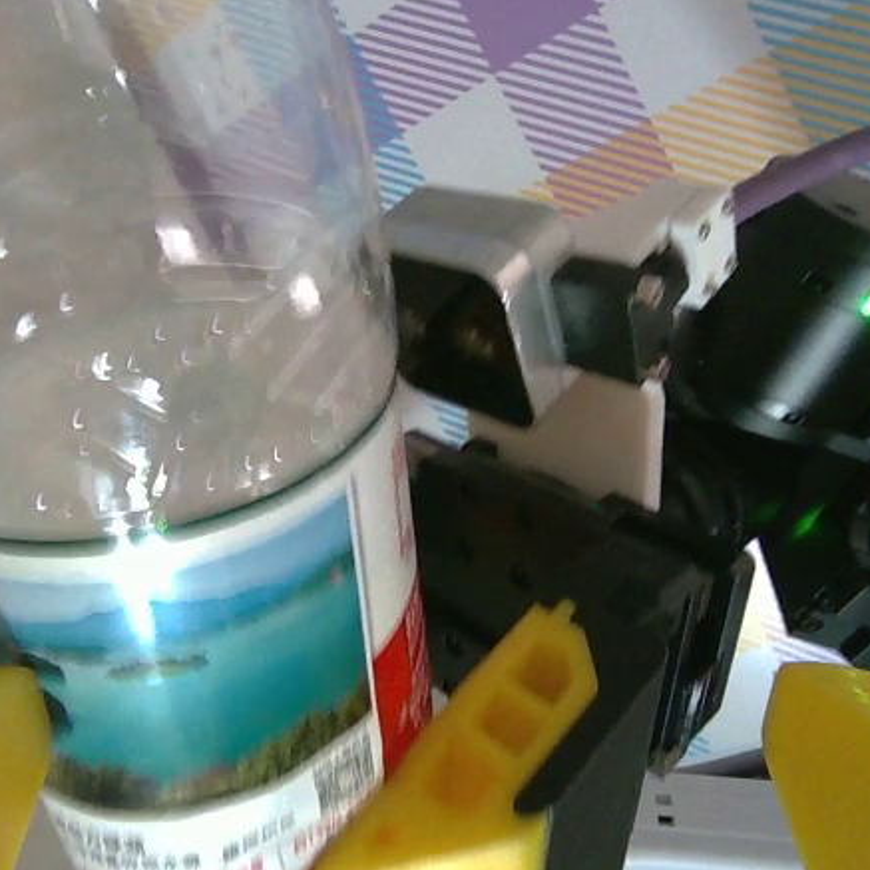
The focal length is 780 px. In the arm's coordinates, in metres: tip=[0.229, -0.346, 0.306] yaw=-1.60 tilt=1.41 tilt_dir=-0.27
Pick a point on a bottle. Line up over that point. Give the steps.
Bottle: pixel (124, 343)
Spot straight below the gripper: (329, 731)
Offset right in the picture ≈ -0.049 m
Offset up in the picture ≈ 0.021 m
Picture right, in the arm's axes = (cos(yaw), sin(yaw)) = (cos(-1.60), sin(-1.60)) = (-0.029, -1.000)
Picture up, in the arm's axes = (-sin(yaw), cos(yaw)) = (1.000, -0.029)
Move = offset right × picture right + offset up × picture up = -0.049 × (-0.029, -1.000) + 0.021 × (1.000, -0.029) = (0.022, 0.048) m
New position = tip + move = (0.229, -0.346) + (0.022, 0.048) = (0.251, -0.298) m
Distance to move = √(0.022² + 0.048²) = 0.053 m
Lined up already (within 0.02 m)? 0.053 ≥ 0.02, so no
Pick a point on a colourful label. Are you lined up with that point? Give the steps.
Colourful label: pixel (231, 665)
Spot straight below the gripper: (329, 731)
Offset right in the picture ≈ -0.018 m
Offset up in the picture ≈ 0.000 m
Picture right, in the arm's axes = (cos(yaw), sin(yaw)) = (cos(-1.60), sin(-1.60)) = (-0.029, -1.000)
Picture up, in the arm's axes = (-sin(yaw), cos(yaw)) = (1.000, -0.029)
Move = offset right × picture right + offset up × picture up = -0.018 × (-0.029, -1.000) + 0.000 × (1.000, -0.029) = (0.001, 0.018) m
New position = tip + move = (0.229, -0.346) + (0.001, 0.018) = (0.230, -0.328) m
Distance to move = √(0.001² + 0.018²) = 0.018 m
Lined up (within 0.02 m)? 0.018 < 0.02, so yes
